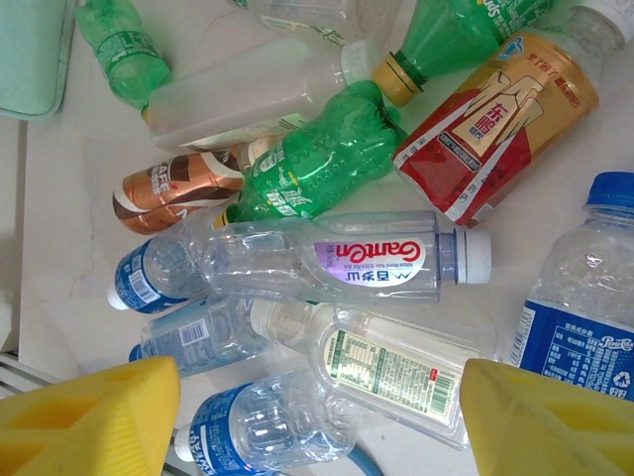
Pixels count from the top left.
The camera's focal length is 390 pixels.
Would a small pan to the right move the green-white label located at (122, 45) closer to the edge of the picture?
yes
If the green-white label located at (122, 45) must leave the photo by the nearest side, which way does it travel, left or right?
left
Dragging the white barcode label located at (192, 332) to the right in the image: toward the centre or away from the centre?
toward the centre
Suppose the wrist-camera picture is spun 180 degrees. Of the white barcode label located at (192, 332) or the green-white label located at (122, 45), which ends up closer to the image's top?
the white barcode label
